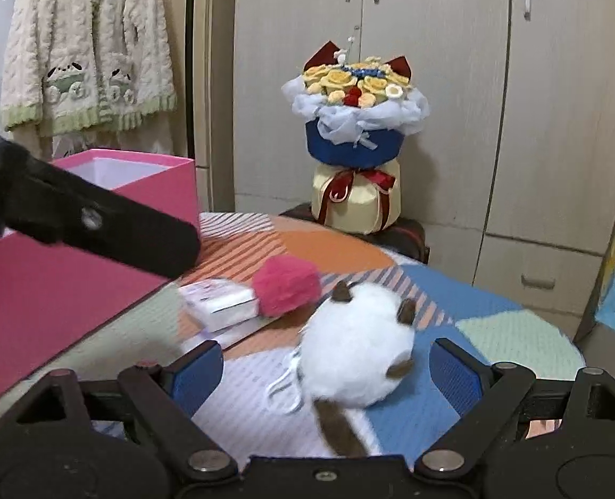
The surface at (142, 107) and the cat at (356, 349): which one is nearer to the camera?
The cat at (356, 349).
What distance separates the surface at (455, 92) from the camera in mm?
About 838 mm.
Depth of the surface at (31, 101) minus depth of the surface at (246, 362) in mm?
The surface at (31, 101) is 508 mm farther back.
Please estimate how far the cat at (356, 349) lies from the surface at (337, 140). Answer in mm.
I get 544 mm.
